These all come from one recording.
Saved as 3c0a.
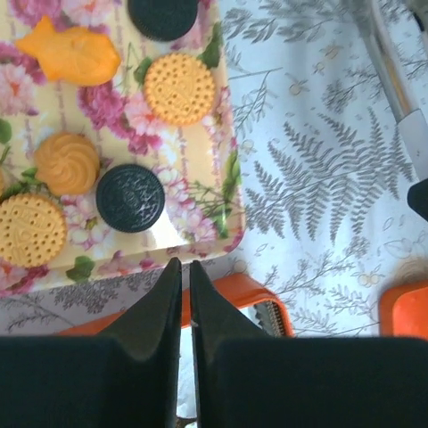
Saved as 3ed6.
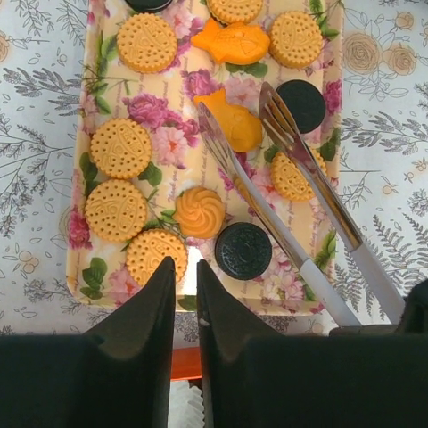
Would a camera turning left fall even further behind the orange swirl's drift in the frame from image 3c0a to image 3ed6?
Yes

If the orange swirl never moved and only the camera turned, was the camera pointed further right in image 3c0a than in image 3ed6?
Yes

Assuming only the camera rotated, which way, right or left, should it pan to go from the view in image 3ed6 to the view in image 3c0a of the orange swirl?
Right

